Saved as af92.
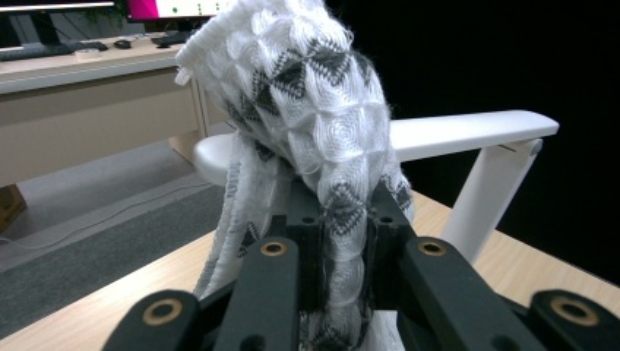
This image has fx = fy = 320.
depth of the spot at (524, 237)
48.3 inches
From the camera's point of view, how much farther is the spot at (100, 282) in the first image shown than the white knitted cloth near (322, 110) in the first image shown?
45.3 inches
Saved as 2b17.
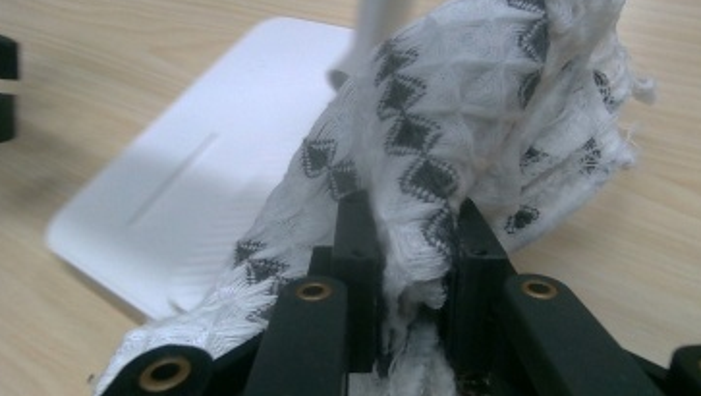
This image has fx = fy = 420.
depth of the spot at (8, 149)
9.4 inches
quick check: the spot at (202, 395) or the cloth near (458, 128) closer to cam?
the spot at (202, 395)
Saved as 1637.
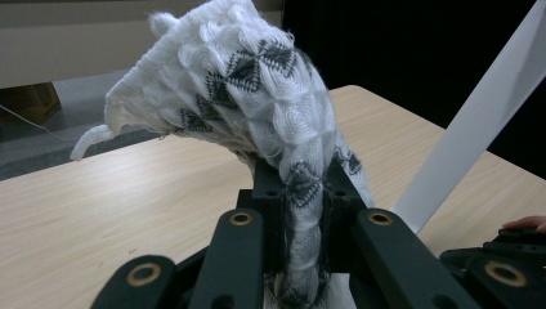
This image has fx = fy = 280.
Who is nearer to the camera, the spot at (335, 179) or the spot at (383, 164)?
the spot at (335, 179)
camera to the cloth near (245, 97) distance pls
3.2 inches
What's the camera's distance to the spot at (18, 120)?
59.3 inches
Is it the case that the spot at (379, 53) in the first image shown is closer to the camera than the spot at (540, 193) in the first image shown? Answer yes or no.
no
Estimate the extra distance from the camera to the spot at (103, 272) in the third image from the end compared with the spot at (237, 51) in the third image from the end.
46.9 inches
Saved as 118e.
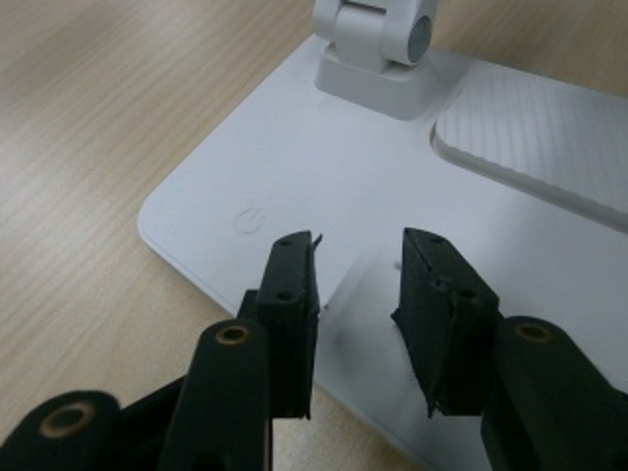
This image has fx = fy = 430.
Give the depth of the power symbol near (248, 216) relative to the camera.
5.5 inches
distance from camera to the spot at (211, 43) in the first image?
3.5 inches
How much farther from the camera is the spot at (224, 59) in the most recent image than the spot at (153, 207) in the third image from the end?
1.6 inches
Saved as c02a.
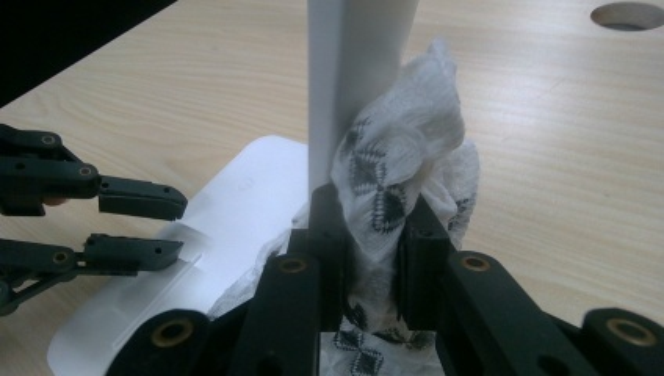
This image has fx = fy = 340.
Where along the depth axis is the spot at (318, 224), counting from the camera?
3.3 inches
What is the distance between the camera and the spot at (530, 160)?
7.7 inches
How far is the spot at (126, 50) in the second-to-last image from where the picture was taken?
9.7 inches
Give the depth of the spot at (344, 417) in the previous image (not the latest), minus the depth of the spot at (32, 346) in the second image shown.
-2.2 inches
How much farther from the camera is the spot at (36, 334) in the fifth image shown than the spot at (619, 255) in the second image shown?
1.3 inches
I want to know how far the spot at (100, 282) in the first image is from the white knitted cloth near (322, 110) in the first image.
58.3 inches
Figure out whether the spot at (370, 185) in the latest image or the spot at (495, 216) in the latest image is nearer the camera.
the spot at (370, 185) in the latest image
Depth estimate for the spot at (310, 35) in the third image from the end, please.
58.9 inches
